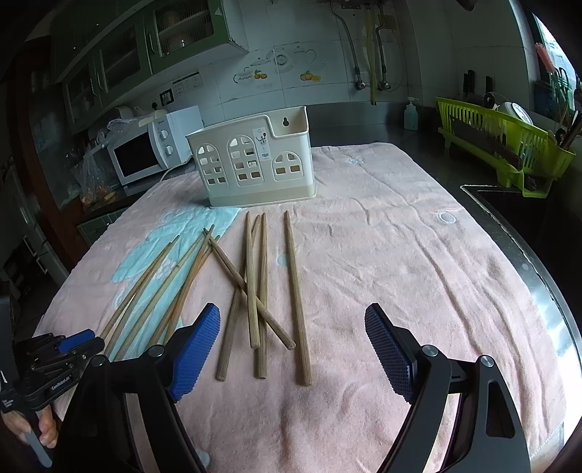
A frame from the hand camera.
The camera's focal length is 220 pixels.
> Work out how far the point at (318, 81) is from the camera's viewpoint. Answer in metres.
~0.883 metres
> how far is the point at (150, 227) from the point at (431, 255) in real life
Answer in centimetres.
~47.8 centimetres
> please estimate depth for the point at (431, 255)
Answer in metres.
~0.214 metres
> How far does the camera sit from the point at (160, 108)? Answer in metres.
~0.958 metres
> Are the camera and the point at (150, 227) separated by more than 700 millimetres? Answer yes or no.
No
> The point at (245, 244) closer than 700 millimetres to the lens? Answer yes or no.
Yes
